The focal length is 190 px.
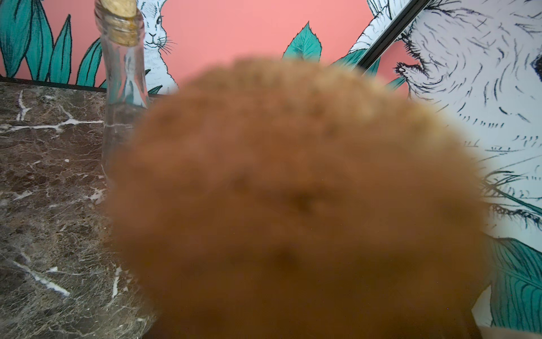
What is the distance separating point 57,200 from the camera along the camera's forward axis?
31.4 cm

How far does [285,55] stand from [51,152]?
1.912 ft

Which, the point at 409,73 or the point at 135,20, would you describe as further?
the point at 409,73

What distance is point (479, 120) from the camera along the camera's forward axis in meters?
0.474

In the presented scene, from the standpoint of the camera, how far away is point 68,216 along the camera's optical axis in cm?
31.0

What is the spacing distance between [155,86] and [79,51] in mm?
150

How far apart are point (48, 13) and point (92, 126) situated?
18.8 cm

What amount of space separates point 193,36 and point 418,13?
2.143 feet

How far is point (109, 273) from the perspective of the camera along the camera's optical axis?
29.9 centimetres

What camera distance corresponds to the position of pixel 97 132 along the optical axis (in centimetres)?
39.3

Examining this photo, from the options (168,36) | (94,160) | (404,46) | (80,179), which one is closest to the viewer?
(80,179)

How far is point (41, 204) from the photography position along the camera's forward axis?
0.303m

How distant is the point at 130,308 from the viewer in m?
0.291

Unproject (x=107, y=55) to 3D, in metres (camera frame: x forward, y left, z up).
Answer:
(0.144, 0.120, 0.077)

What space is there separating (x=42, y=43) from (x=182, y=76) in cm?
25.5

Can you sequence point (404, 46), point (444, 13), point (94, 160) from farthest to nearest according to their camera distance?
1. point (404, 46)
2. point (444, 13)
3. point (94, 160)

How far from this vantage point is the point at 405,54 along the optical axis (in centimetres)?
59.9

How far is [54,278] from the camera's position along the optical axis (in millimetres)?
271

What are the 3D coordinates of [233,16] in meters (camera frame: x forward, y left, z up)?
(0.442, 0.076, 0.323)

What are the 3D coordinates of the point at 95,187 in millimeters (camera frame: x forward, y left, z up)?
(346, 311, -40)

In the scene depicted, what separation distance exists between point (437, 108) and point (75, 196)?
0.869m

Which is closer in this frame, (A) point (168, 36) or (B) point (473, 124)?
(A) point (168, 36)

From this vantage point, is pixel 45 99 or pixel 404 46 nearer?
pixel 45 99
